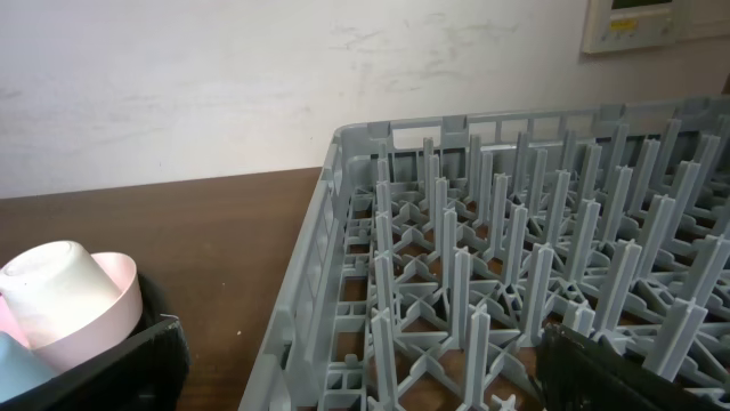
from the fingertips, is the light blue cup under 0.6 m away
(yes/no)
Yes.
